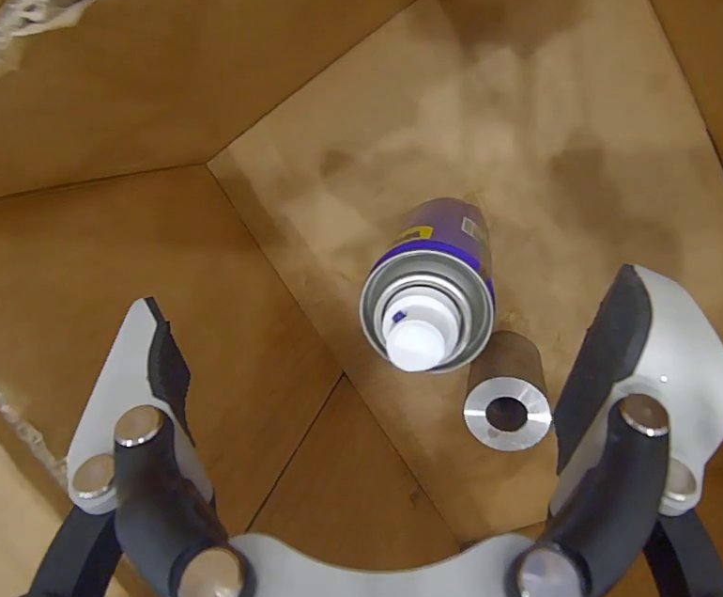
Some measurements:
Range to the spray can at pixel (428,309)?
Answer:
0.134 meters
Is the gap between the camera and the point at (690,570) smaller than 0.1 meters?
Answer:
yes
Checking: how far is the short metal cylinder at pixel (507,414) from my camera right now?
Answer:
0.211 meters
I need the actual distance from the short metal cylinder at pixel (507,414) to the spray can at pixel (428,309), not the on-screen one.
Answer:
0.104 meters
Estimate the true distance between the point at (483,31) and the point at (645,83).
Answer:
0.077 meters
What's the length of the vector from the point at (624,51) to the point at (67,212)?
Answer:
0.238 meters
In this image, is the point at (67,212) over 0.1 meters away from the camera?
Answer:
yes
